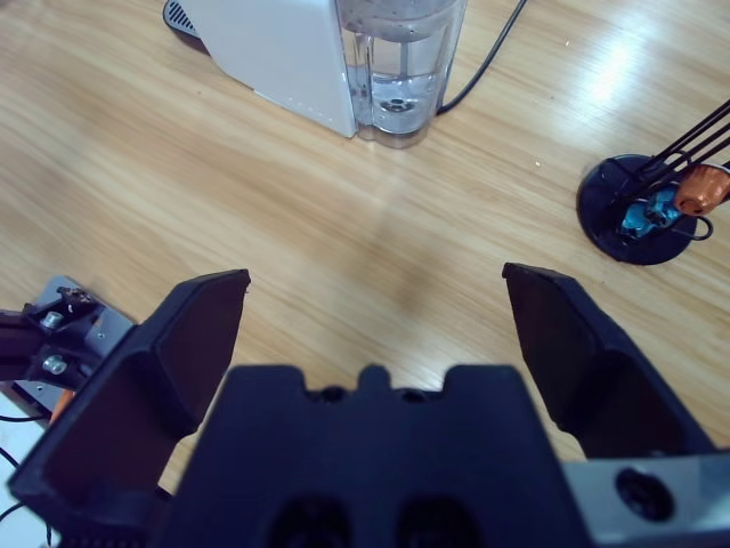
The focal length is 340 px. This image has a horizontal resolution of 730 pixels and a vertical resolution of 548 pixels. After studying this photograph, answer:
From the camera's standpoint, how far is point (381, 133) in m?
0.333

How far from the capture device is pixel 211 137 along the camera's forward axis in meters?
0.364

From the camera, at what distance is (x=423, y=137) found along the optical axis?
346 mm

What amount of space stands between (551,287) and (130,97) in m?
0.485

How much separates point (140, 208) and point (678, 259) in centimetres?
53.6

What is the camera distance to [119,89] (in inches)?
15.03

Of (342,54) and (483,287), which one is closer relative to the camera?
(342,54)

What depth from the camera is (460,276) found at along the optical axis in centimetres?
32.3

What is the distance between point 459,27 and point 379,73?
0.068 metres

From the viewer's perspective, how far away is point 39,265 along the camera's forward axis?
13.74 inches

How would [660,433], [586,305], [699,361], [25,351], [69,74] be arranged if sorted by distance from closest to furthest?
[660,433]
[586,305]
[25,351]
[699,361]
[69,74]

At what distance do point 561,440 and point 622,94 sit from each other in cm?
35.0

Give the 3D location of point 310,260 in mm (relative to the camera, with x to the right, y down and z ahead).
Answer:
(-62, -28, 334)

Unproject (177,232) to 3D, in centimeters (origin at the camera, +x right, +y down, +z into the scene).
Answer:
(-20.2, -5.8, 34.7)

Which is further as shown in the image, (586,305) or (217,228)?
(217,228)

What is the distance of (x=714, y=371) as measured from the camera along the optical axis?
29.6 cm

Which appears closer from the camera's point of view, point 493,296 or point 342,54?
point 342,54

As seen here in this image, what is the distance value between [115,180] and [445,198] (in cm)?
35.1

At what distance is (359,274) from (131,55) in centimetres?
38.2

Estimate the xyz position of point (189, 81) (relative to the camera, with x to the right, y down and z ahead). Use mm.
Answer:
(-207, -234, 378)

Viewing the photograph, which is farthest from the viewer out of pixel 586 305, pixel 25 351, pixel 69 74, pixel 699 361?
pixel 69 74

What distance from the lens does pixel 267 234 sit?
13.44 inches

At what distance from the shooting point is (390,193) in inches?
13.47
